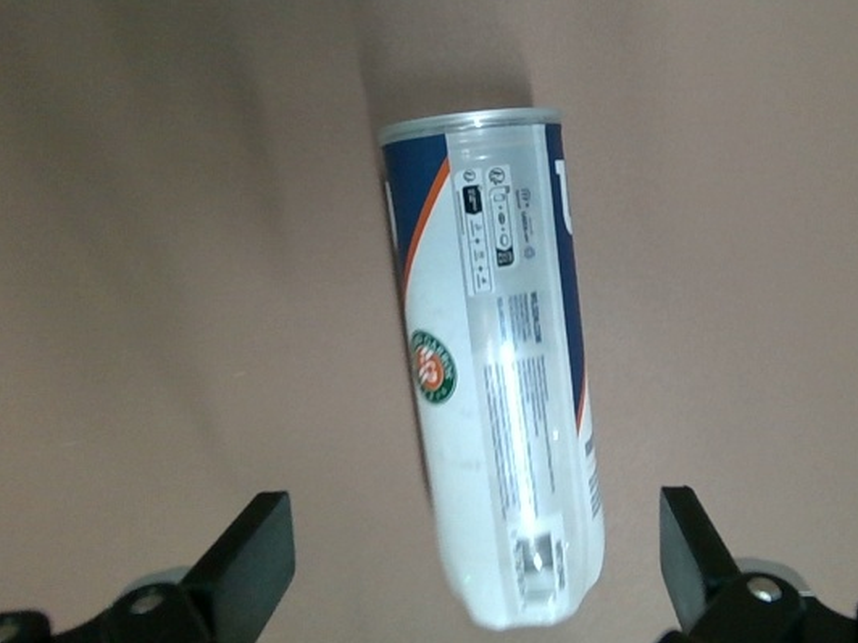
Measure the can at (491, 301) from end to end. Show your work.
Real span ≈ 21.4 cm
Edges: (467, 112), (534, 625)
Span in the image = √((534 − 467)² + (625 − 112)²) = 517 px
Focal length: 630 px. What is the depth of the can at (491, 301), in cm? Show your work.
Depth = focal length × real span / span in the image = 630 × 21.4 / 517 = 26.1 cm
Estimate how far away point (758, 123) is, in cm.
30.8
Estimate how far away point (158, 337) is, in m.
0.289
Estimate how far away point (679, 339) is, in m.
0.317
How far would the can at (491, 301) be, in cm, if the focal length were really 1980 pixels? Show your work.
Depth = focal length × real span / span in the image = 1980 × 21.4 / 517 = 82.0 cm
